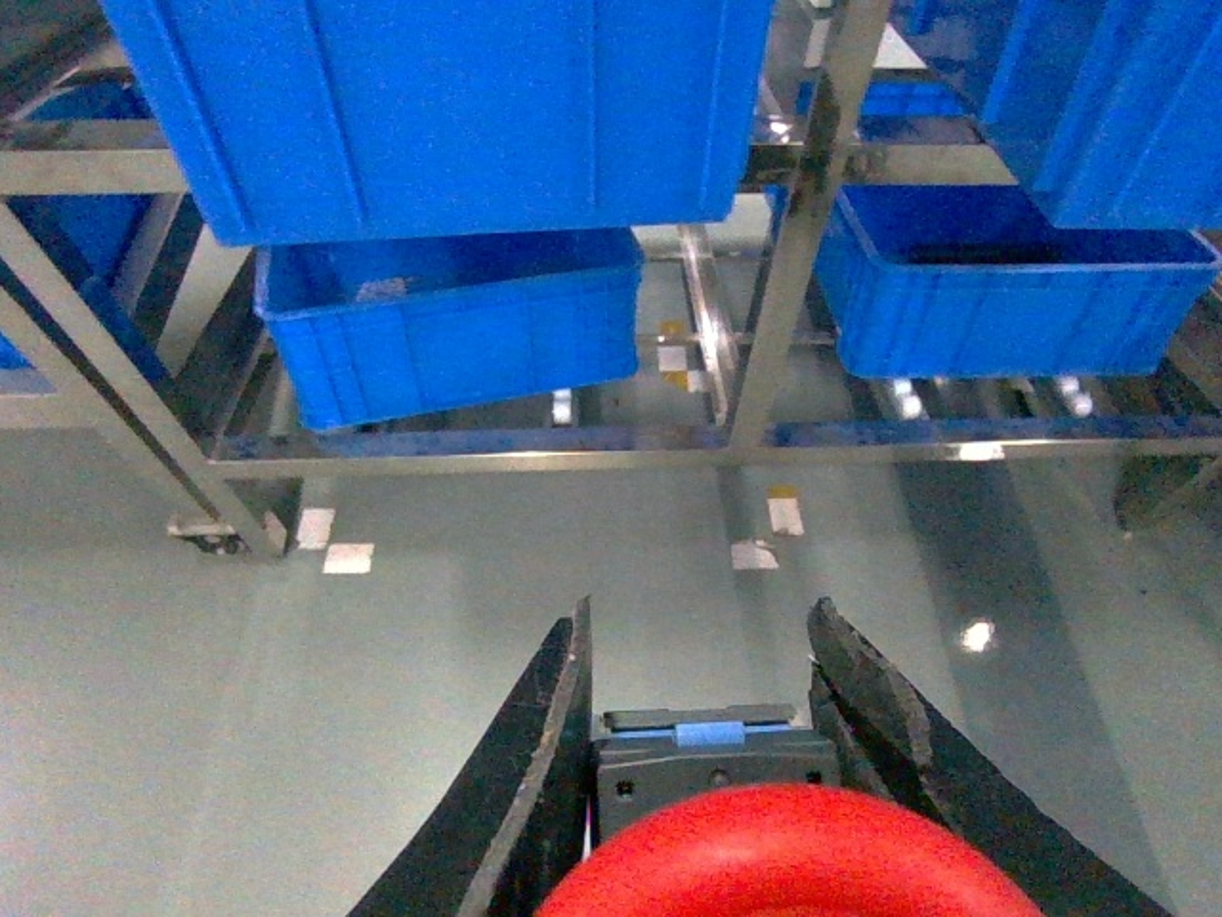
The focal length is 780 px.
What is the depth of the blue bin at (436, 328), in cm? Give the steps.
Real span ≈ 39.8 cm
Edge pixels: (275, 339), (634, 316)
Span in pixels = √((634 - 275)² + (339 - 316)²) = 360 px
Depth = focal length × real span / span in pixels = 780 × 39.8 / 360 = 86.2 cm
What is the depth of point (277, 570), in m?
1.120
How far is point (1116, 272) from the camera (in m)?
0.890
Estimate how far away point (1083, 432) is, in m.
0.951
